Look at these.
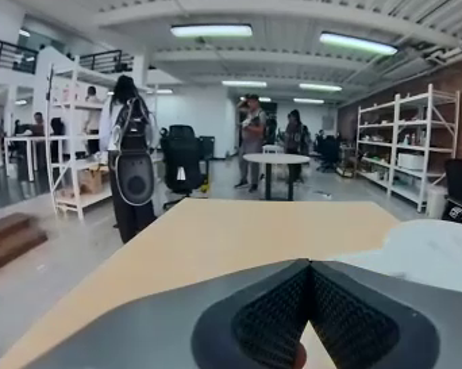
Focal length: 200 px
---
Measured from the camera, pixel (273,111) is 5.35 meters away.
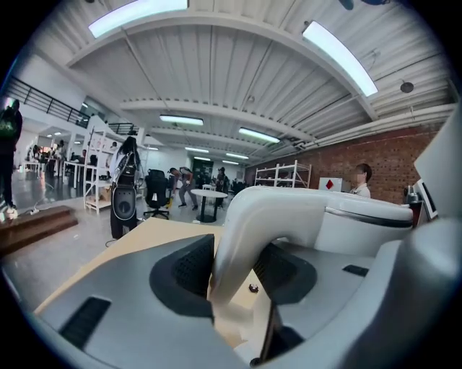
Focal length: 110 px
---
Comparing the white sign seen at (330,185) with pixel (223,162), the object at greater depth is pixel (223,162).
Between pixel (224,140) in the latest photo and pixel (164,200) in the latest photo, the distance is 3.08 meters.
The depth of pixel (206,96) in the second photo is 1.94 meters.
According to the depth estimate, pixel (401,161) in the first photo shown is 2.50 meters from the camera.
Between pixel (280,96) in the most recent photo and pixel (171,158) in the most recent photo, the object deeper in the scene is pixel (171,158) in the most recent photo.
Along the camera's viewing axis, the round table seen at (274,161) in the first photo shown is 2.62 meters out.
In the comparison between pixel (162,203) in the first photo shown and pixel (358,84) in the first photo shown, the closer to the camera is pixel (162,203) in the first photo shown.
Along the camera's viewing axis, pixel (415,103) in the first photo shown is 2.29 meters out.
